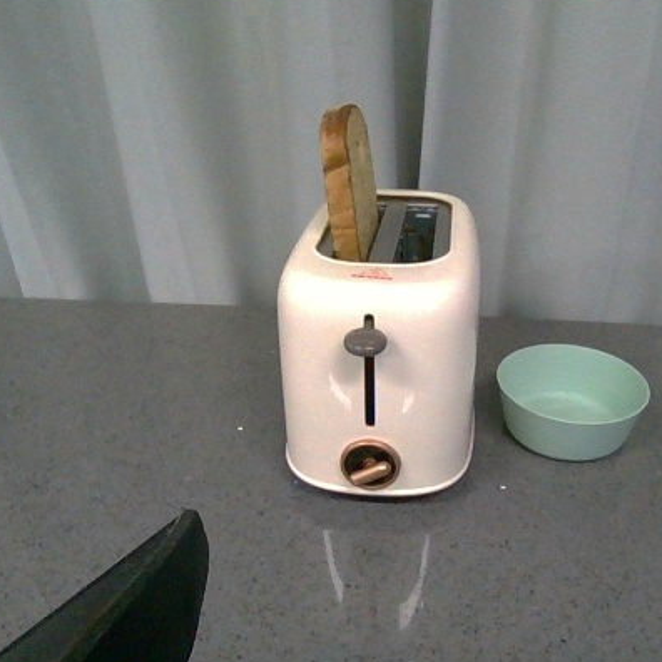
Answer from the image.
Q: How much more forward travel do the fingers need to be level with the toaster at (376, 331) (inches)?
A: The toaster at (376, 331) is 10.5 in ahead.
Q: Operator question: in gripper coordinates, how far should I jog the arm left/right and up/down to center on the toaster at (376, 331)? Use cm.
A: Move 2.5 cm to the left and 8.6 cm down.
